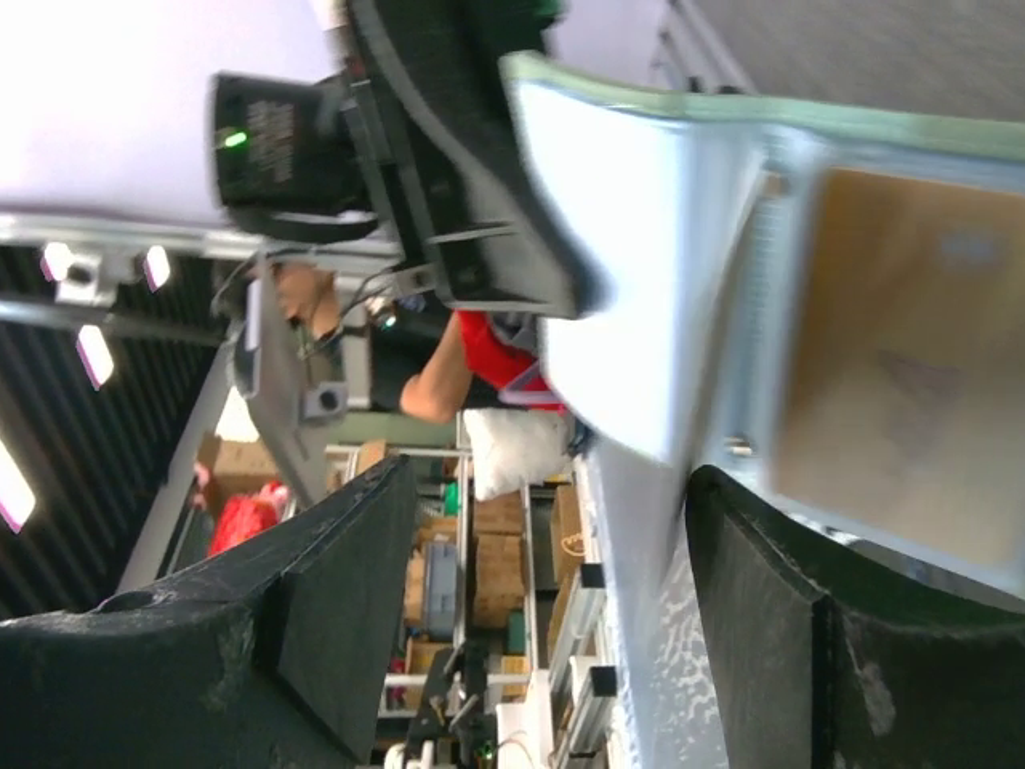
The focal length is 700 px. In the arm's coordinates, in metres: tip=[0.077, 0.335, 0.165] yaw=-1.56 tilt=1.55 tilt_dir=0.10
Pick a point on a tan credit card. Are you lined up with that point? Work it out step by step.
Tan credit card: pixel (982, 289)
Where the gripper would land if it went straight down: (859, 502)
Gap right in the picture ≈ 0.057 m
Gap up in the picture ≈ 0.013 m
Picture right, in the arm's axes = (cos(yaw), sin(yaw)) = (cos(-1.56), sin(-1.56)) = (0.011, -1.000)
Picture up, in the arm's axes = (-sin(yaw), cos(yaw)) = (1.000, 0.011)
Move = gap right × picture right + gap up × picture up = 0.057 × (0.011, -1.000) + 0.013 × (1.000, 0.011) = (0.014, -0.057) m
Goal = tip + move = (0.077, 0.335) + (0.014, -0.057) = (0.091, 0.278) m
Length of the move = √(0.014² + (-0.057)²) = 0.059 m
Lined up (within 0.02 m)? 0.059 ≥ 0.02, so no
